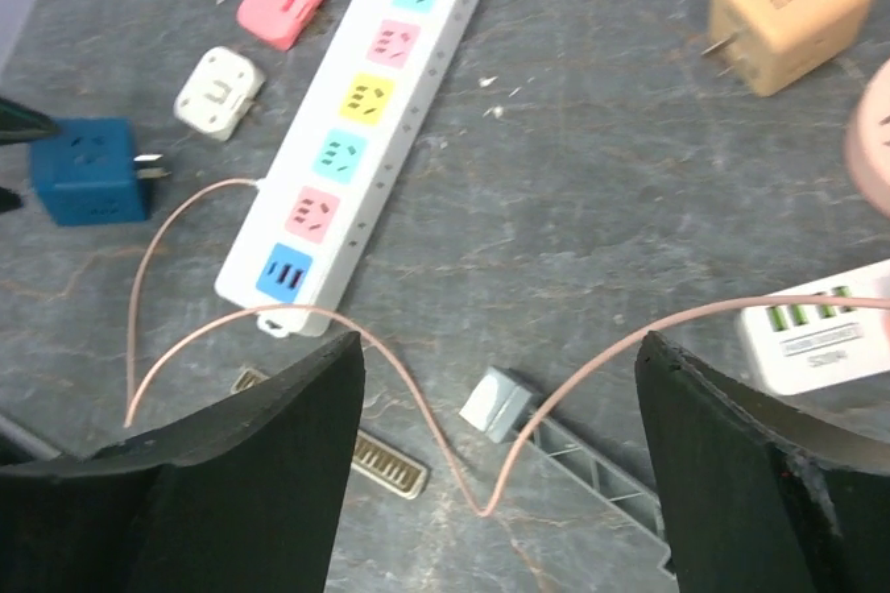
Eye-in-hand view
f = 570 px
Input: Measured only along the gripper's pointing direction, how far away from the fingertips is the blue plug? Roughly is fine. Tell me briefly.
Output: Close to 22 centimeters.
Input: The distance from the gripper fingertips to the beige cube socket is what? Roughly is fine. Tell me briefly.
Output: Distance is 24 centimeters.
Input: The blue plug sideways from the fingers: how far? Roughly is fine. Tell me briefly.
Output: 29 centimeters to the left.
